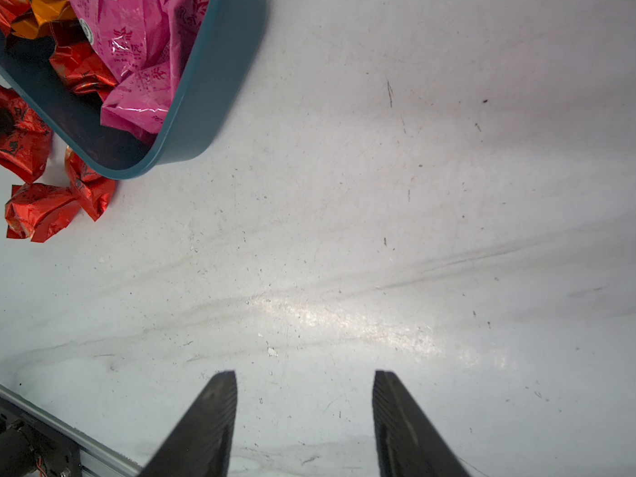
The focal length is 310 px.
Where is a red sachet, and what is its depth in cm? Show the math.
Location: (42, 208)
Edges: (37, 241), (46, 185)
Span in pixels = √((46 - 37)² + (241 - 185)²) = 57 px
Actual span ≈ 4.9 cm
Depth = focal length × actual span / span in pixels = 310 × 4.9 / 57 = 26.6 cm
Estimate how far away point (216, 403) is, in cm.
7.9
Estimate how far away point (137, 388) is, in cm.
32.1
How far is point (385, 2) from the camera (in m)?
0.175
